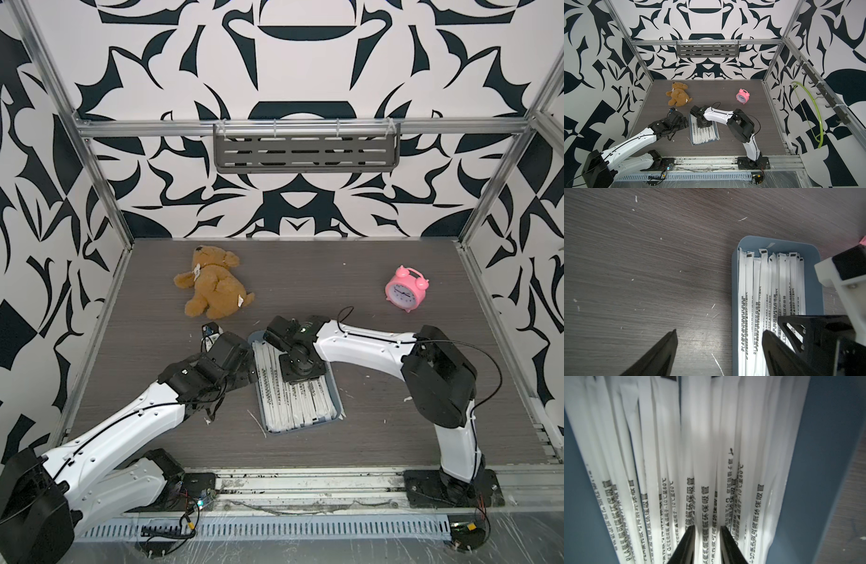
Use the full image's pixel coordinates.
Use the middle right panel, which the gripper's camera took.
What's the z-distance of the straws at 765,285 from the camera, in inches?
8.2 in
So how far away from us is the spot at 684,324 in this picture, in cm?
17.5 cm
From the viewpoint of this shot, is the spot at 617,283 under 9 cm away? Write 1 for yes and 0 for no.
0
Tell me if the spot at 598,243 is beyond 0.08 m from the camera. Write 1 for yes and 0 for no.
1
